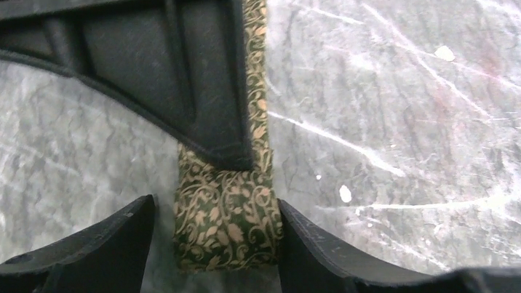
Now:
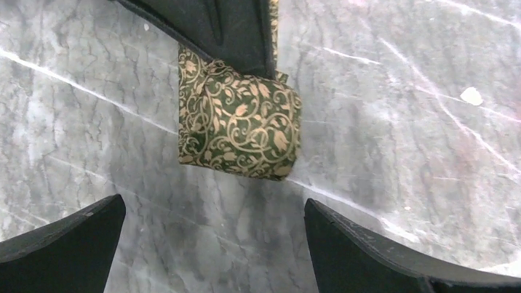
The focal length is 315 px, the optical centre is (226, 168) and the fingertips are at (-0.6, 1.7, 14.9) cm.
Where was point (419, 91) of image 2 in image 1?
[398, 47]
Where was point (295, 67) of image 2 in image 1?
[287, 23]
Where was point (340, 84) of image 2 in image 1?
[328, 38]
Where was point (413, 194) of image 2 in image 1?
[398, 133]
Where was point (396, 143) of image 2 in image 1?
[380, 89]
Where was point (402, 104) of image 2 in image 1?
[384, 57]
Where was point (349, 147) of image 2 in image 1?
[337, 91]
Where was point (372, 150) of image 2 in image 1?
[358, 95]
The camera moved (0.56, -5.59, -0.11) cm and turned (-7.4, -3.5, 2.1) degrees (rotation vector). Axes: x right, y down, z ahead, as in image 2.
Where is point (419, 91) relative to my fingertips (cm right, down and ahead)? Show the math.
Same point in image 1: (398, 47)
Lens distortion: small
Corrected for the turn = (398, 47) rotated by (7.4, 3.5, -2.1) degrees = (430, -16)
Parallax in y = -16 − 91 = -107 px
Pixels from centre = -16 − 168 = -184 px
Depth = (focal length × move down − pixels from centre × move ahead) / parallax = (315 × (-5.59) − (-184) × (-0.11)) / (-107) = (-1760.85 − 20.24) / (-107) = -1781.09 / (-107) = 16.6 cm
Right of the camera = (x − centre x) × depth / focal length = (419 − 226) × 16.6 / 315 = 10.2 cm
Down from the camera = (y − centre y) × depth / focal length = (91 − 168) × 16.6 / 315 = -4.1 cm
Offset = (right, down, depth) − fingertips = (10.2, -4.1, 16.6) − (-0.6, 1.7, 14.9) = (10.8, -5.8, 1.7) cm
Would closing now pinch that exact spot? no
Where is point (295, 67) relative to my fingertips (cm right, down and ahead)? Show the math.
Same point in image 1: (287, 23)
Lens distortion: small
Corrected for the turn = (287, 23) rotated by (7.4, 3.5, -2.1) degrees = (306, -35)
Parallax in y = -35 − 67 = -102 px
Pixels from centre = -35 − 168 = -203 px
Depth = (focal length × move down − pixels from centre × move ahead) / parallax = (315 × (-5.59) − (-203) × (-0.11)) / (-102) = (-1760.85 − 22.33) / (-102) = -1783.18 / (-102) = 17.5 cm
Right of the camera = (x − centre x) × depth / focal length = (295 − 226) × 17.5 / 315 = 3.8 cm
Down from the camera = (y − centre y) × depth / focal length = (67 − 168) × 17.5 / 315 = -5.6 cm
Offset = (right, down, depth) − fingertips = (3.8, -5.6, 17.5) − (-0.6, 1.7, 14.9) = (4.4, -7.3, 2.6) cm
Would closing now pinch that exact spot? no
